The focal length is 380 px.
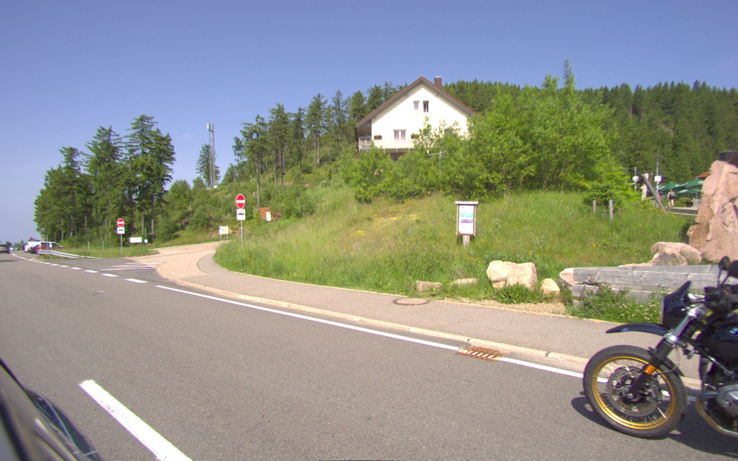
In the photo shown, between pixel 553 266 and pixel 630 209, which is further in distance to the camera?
pixel 630 209

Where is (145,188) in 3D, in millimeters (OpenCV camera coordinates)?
(-36747, -6698, 64708)

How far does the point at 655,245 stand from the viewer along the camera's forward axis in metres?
9.33

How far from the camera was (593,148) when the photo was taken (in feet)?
50.8

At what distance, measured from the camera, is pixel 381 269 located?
988 cm

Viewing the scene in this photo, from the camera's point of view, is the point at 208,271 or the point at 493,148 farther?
the point at 493,148

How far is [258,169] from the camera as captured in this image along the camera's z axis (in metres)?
76.7

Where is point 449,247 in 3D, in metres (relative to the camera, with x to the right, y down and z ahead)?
(2.27, 0.48, 10.07)

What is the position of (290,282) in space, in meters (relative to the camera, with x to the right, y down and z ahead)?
(-2.12, 1.50, 11.11)

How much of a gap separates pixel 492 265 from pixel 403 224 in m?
7.33

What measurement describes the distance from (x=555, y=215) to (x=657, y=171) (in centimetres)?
1601

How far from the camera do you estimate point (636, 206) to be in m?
13.2

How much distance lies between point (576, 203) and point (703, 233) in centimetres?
457

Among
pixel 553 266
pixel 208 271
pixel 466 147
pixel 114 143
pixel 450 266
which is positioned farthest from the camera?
pixel 114 143

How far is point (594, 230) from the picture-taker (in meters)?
10.3

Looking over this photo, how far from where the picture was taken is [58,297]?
388 inches

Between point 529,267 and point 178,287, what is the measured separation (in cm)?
964

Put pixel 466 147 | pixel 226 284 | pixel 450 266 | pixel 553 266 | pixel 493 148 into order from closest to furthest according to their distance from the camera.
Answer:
1. pixel 553 266
2. pixel 450 266
3. pixel 226 284
4. pixel 493 148
5. pixel 466 147

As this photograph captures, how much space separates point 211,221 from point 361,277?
218ft

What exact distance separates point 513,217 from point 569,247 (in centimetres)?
304

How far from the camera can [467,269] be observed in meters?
8.87

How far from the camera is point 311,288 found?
996cm

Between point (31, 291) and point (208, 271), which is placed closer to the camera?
point (31, 291)
